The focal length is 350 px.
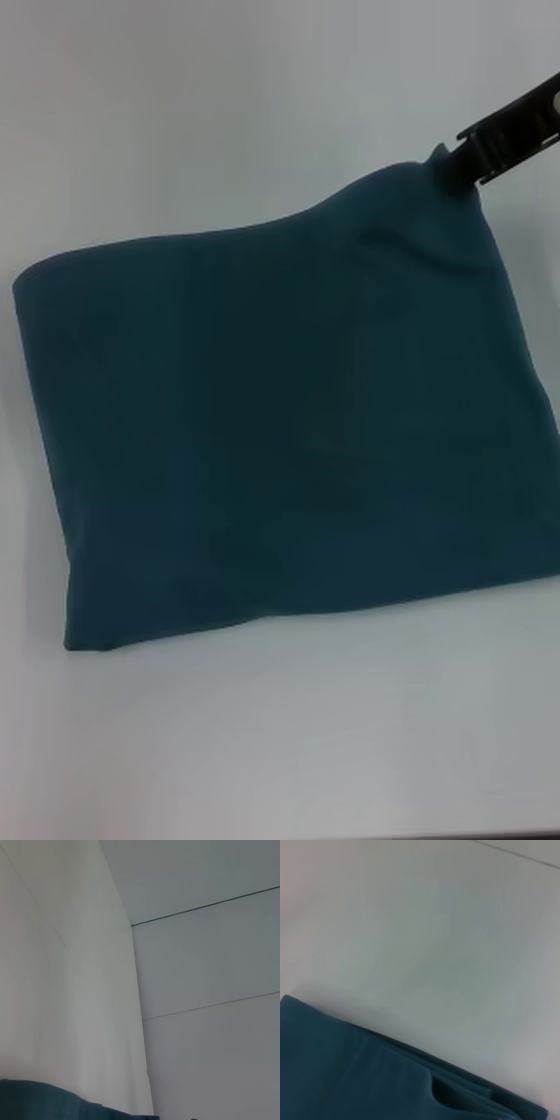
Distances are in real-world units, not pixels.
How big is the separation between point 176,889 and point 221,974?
1.040ft

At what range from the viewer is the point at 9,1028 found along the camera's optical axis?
0.321 meters

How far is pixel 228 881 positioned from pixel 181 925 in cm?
20.1

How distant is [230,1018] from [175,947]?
30.8 centimetres

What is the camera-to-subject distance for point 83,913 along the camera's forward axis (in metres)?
0.685

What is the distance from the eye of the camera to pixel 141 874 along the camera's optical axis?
1.121m

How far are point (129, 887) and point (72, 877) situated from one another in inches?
20.25

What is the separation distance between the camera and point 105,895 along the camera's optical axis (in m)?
0.946

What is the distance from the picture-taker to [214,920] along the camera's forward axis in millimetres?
1217

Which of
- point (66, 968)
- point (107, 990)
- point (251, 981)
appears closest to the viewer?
point (66, 968)

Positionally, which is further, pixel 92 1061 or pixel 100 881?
pixel 100 881

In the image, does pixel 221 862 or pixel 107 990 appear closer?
pixel 107 990

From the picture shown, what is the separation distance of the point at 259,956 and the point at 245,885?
24.9cm

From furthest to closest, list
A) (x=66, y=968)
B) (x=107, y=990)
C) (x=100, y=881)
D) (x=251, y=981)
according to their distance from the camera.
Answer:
1. (x=251, y=981)
2. (x=100, y=881)
3. (x=107, y=990)
4. (x=66, y=968)

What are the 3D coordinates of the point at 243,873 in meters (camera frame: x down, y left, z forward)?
(-0.335, -0.326, 1.152)

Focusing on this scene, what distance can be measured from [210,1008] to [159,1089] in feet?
0.917

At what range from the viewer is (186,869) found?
112.2 cm

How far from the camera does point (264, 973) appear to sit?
3.546 ft

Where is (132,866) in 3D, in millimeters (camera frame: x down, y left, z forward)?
(-347, 23, 1099)

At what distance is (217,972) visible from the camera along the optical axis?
1.121 meters

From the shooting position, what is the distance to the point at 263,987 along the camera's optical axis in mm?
1060

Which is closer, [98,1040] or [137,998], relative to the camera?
[98,1040]

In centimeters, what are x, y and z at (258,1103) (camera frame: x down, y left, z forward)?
(31.0, -29.6, 91.7)
